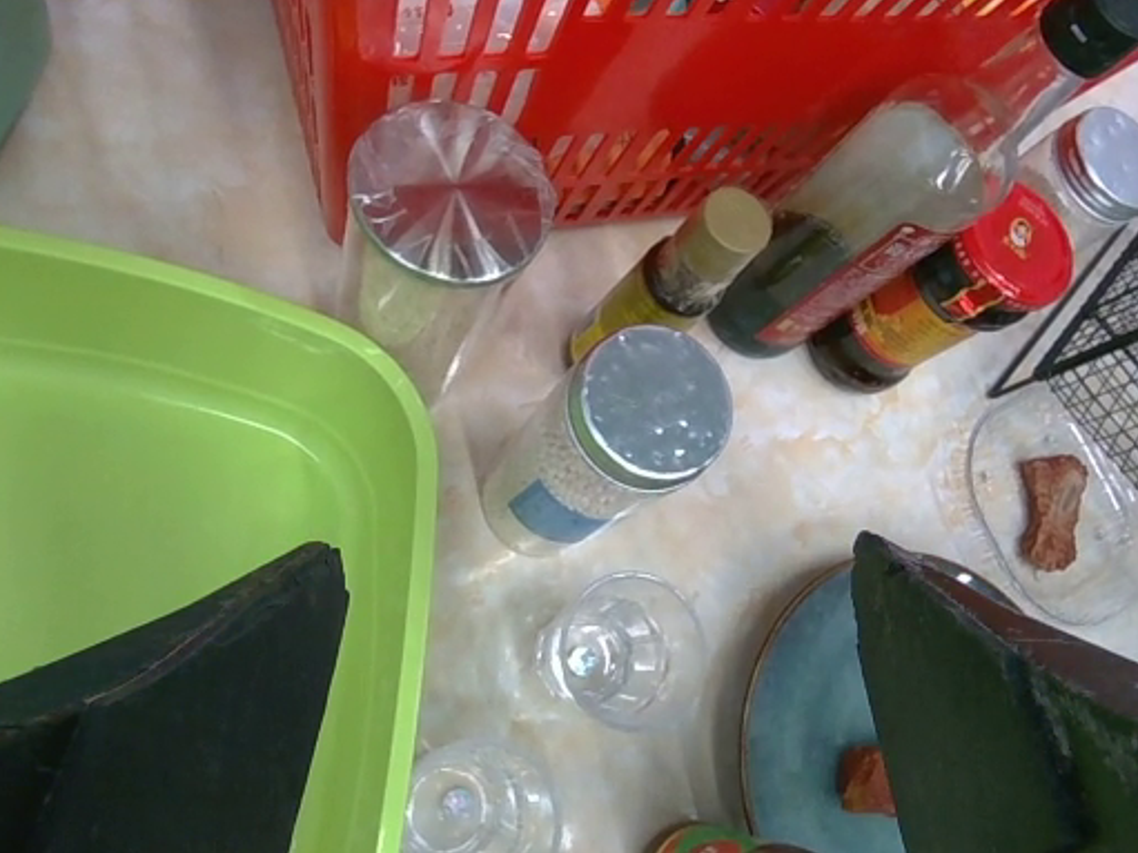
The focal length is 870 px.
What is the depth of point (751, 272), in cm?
44.1
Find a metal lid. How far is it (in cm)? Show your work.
Position in the image: (450, 190)
Edges: (374, 125), (528, 260)
Size in the image = sqrt((528 - 374)**2 + (260 - 125)**2) = 205 px
True size ~ 6.6 cm
Depth = focal length * true size / size in the image = 870 * 6.6 / 205 = 28.0 cm
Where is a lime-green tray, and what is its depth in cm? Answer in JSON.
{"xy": [103, 430], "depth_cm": 36.9}
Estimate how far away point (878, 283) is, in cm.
40.7
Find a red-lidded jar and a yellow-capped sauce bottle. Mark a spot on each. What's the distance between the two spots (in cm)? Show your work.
Red-lidded jar: pixel (1005, 268), depth ~ 39.0 cm
Yellow-capped sauce bottle: pixel (689, 270), depth ~ 34.0 cm
Offset across the image ~ 14.9 cm
Depth offset = 39.0 - 34.0 = 5.0 cm
Straight-line distance = sqrt(offset across the image**2 + depth offset**2) = sqrt(14.9**2 + 5.0**2) = 15.7 cm
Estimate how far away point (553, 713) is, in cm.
40.4
